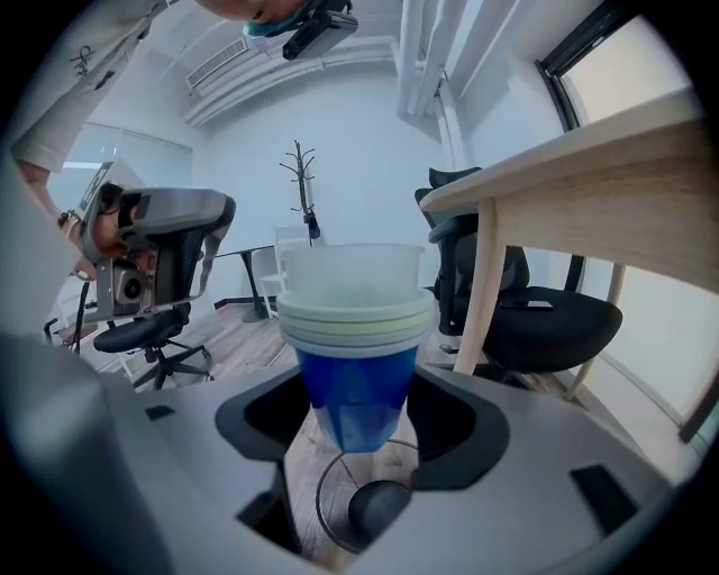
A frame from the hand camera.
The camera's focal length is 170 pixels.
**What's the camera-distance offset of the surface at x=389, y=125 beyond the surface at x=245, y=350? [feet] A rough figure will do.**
~1 foot

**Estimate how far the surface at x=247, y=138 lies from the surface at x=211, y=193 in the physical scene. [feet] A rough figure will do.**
~9 feet

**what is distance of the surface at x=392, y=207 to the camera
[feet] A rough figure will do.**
~5 feet

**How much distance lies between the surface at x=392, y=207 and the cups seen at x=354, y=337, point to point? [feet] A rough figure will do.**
~6 feet

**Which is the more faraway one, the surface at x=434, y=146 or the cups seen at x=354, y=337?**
The surface at x=434, y=146

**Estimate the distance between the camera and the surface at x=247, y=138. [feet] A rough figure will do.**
~5 feet

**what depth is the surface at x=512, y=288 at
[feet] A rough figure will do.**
~2 feet

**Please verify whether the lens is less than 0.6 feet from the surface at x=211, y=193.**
Yes

